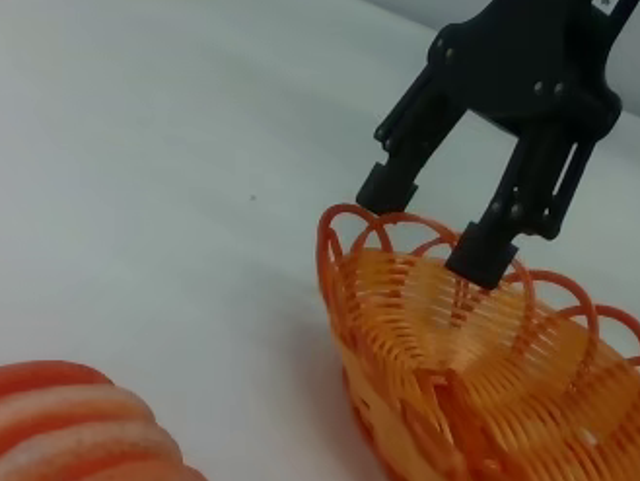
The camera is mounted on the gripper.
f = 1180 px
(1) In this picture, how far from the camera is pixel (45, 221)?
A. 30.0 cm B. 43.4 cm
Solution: B
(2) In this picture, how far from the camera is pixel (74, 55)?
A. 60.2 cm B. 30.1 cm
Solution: A
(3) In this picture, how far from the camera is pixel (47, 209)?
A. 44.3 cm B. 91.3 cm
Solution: A
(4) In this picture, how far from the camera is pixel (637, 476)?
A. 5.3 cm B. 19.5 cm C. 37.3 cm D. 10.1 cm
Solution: C
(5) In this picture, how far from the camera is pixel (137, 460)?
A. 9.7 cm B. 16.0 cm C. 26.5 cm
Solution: C
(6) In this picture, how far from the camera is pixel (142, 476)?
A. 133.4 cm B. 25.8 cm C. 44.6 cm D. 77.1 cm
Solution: B
